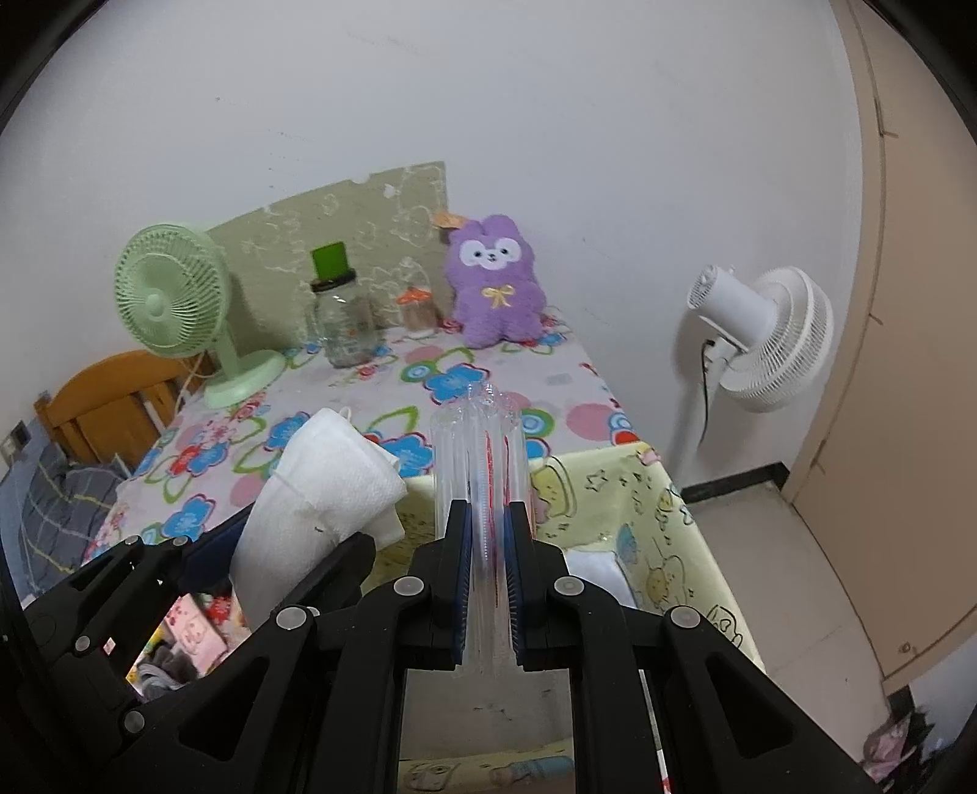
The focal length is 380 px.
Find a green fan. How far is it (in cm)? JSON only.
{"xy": [191, 320], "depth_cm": 39.8}
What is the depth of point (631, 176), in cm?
53.1
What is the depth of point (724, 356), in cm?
57.9
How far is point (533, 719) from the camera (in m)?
0.16
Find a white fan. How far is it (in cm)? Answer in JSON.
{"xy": [775, 326], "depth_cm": 49.0}
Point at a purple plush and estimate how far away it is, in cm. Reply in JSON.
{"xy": [500, 302], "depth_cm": 51.7}
